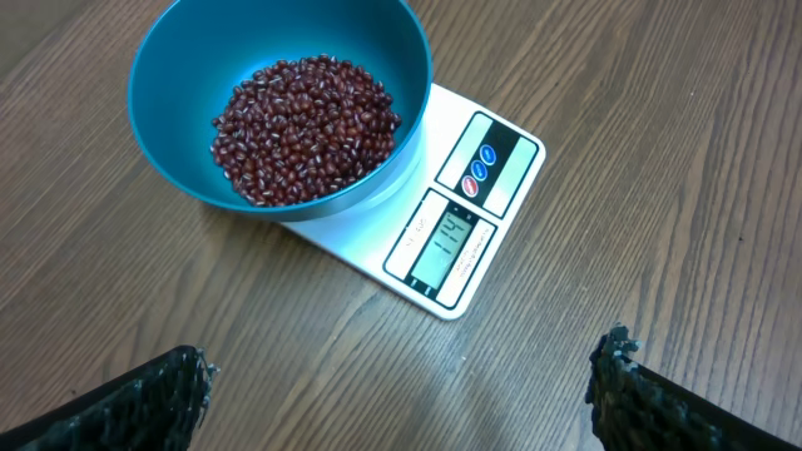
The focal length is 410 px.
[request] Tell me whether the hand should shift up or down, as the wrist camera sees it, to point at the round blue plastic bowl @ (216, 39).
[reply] Up.
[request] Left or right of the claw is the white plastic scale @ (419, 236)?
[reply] Right.
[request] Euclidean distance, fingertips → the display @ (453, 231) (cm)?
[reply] 19.1 cm.
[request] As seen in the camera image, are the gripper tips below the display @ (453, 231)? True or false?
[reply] True.
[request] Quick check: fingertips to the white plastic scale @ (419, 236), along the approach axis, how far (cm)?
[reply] 17.5 cm.
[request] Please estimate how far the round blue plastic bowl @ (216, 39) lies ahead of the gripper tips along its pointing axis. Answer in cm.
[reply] 22.1 cm.
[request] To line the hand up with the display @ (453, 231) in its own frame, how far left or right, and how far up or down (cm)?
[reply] Right: 3.5 cm, then down: 5.4 cm.
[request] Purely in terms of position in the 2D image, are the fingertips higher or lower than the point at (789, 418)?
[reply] Higher.
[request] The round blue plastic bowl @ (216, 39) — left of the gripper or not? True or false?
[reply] True.
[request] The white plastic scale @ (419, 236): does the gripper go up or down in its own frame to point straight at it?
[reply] Down.
